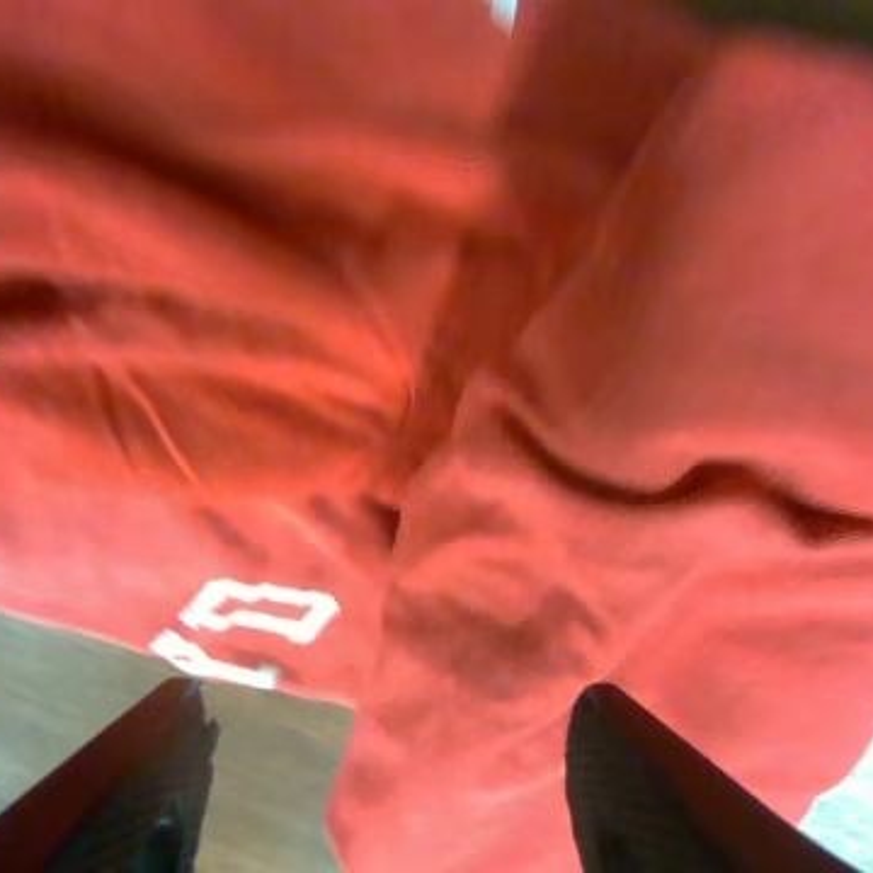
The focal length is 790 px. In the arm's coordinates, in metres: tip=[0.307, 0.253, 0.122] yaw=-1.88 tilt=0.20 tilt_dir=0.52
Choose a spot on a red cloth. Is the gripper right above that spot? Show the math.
Red cloth: pixel (146, 287)
Going straight down, the gripper lands at: (445, 479)
Gap right in the picture ≈ -0.079 m
Gap up in the picture ≈ 0.039 m
Picture right, in the arm's axes = (cos(yaw), sin(yaw)) = (cos(-1.88), sin(-1.88)) = (-0.304, -0.953)
Picture up, in the arm's axes = (-sin(yaw), cos(yaw)) = (0.953, -0.304)
Move = gap right · picture right + gap up · picture up = -0.079 · (-0.304, -0.953) + 0.039 · (0.953, -0.304) = (0.061, 0.063) m
Goal = tip + move = (0.307, 0.253) + (0.061, 0.063) = (0.368, 0.316) m
Distance to move = √(0.061² + 0.063²) = 0.088 m
Lined up (within 0.02 m)? 0.088 ≥ 0.02, so no
